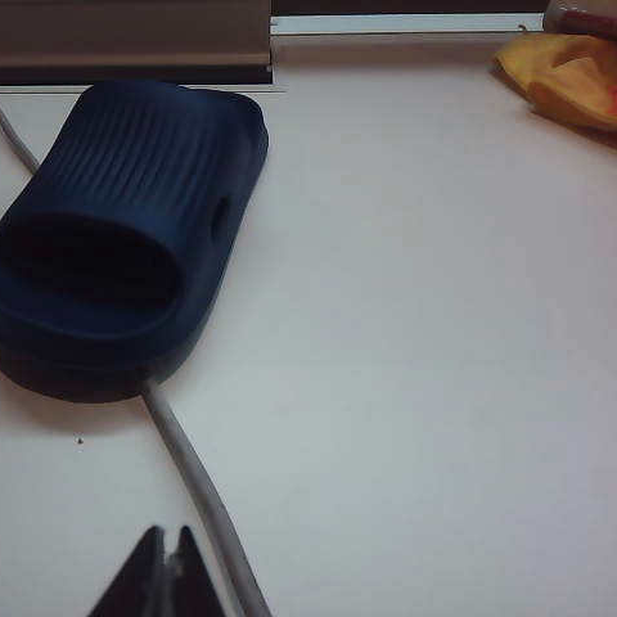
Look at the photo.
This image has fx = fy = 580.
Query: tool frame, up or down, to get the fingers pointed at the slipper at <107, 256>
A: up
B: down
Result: B
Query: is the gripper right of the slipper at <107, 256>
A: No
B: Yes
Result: B
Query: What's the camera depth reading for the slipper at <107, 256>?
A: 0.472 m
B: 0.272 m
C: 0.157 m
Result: B
